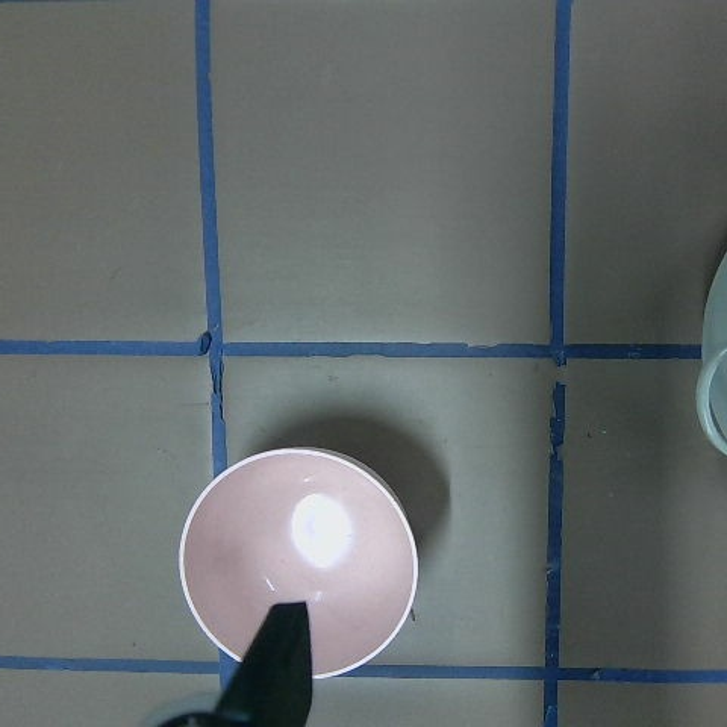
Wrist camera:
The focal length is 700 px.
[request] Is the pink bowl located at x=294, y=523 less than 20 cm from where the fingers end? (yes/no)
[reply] No.
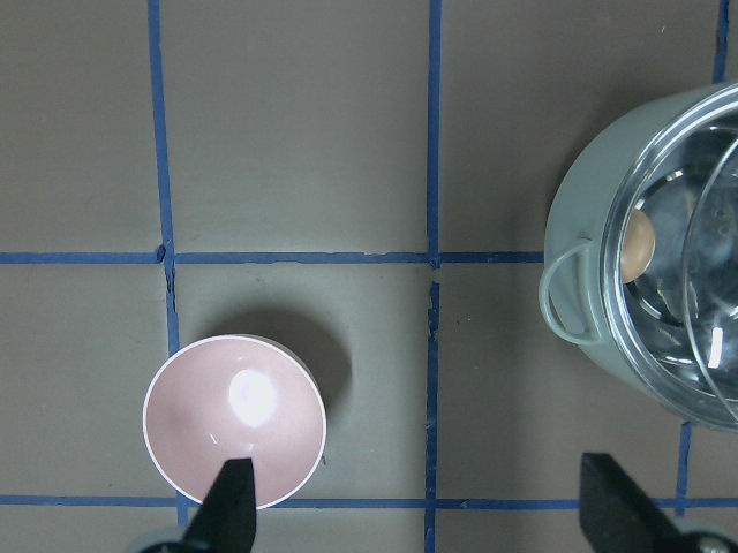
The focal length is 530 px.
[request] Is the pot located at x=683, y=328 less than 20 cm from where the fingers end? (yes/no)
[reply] No.
